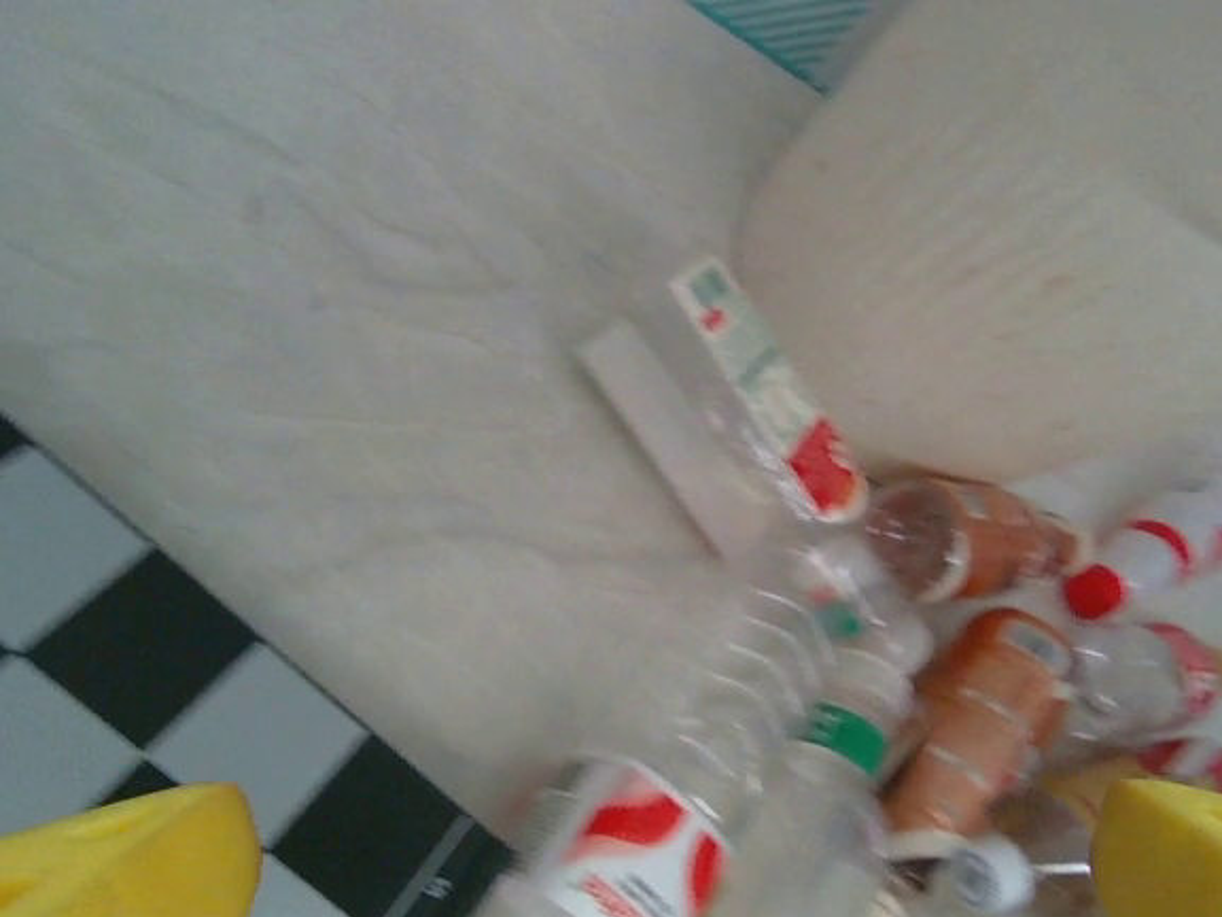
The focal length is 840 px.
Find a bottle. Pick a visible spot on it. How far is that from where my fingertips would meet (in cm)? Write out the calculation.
Where the fingertips would meet: pixel (673, 827), depth ~ 9.3 cm
Bottle: pixel (1180, 535), depth ~ 50.5 cm
Ahead = object depth - fingertip depth = 50.5 - 9.3 = 41.2 cm
Right of the fingertips ~ 31.3 cm
Down from the fingertips ~ -2.1 cm
Straight-line distance = sqrt(ahead**2 + right**2 + down**2) = sqrt(41.2**2 + 31.3**2 + (-2.1)**2) = 51.8 cm
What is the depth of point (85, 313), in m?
0.274
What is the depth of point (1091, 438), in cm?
35.3
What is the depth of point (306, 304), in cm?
31.3
